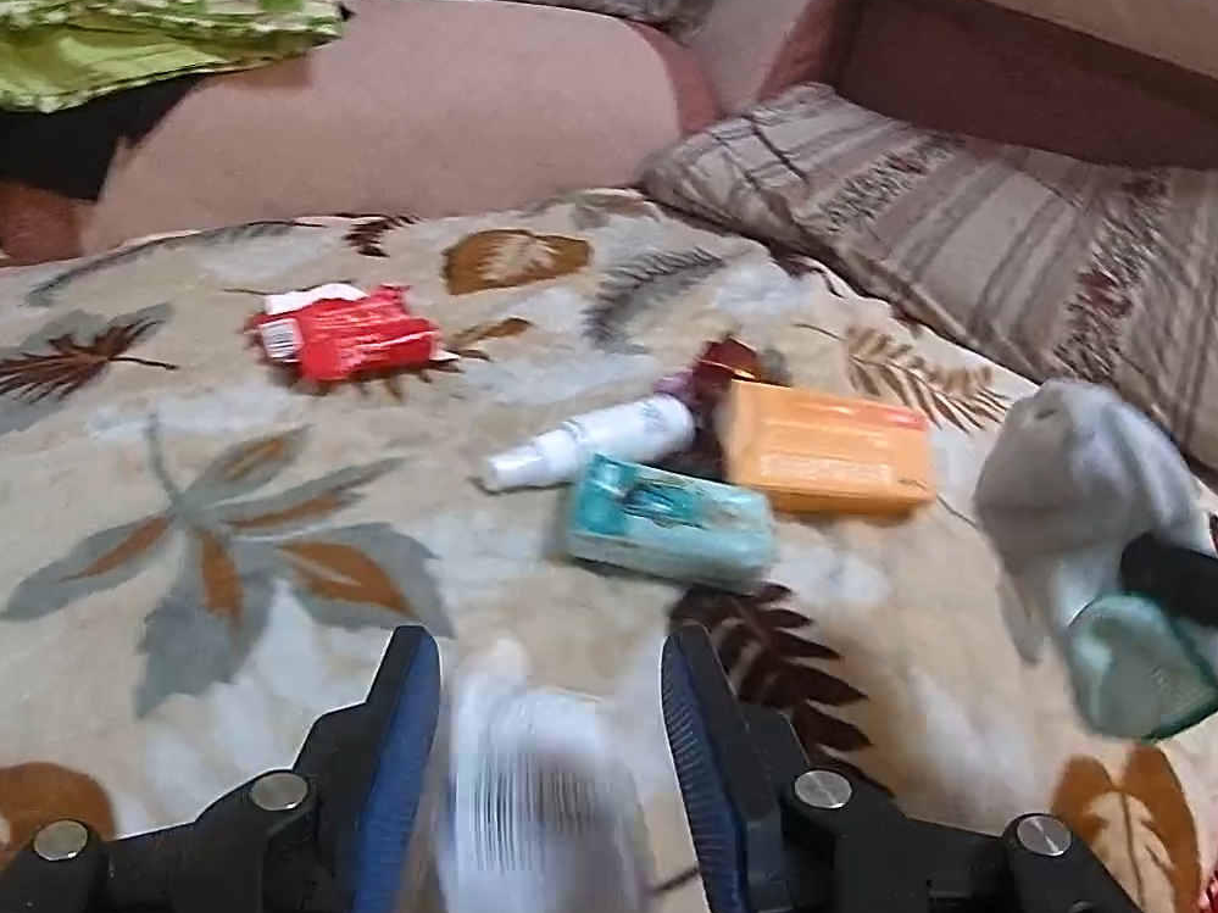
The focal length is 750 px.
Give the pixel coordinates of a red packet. column 348, row 337
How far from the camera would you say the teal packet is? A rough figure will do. Estimated at 0.27 m.
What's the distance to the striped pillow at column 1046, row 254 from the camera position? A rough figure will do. Looks like 0.55 m.
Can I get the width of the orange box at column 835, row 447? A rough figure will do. Maybe 0.06 m.
